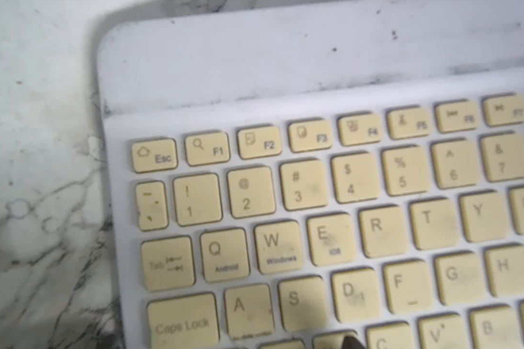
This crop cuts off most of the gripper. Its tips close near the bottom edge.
To bring the tool in line with the yellow keypad near (x=308, y=133), nudge it right.
As far as I can tell, the yellow keypad near (x=308, y=133) is 96 mm from the camera.
In the wrist camera frame, the gripper points at the yellow keypad near (x=308, y=133) by going up.
